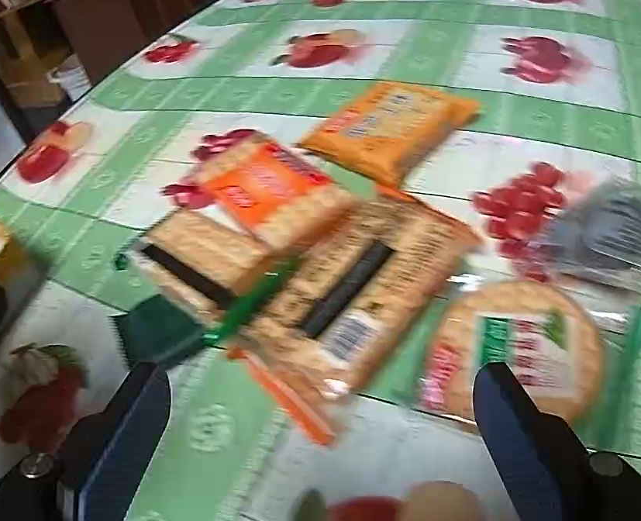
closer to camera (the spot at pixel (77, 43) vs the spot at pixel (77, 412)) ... The spot at pixel (77, 412).
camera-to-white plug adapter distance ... Not in the image.
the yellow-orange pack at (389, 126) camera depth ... 0.289 m.
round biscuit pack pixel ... (517, 351)
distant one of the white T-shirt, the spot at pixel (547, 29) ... Not in view.
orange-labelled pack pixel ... (273, 188)
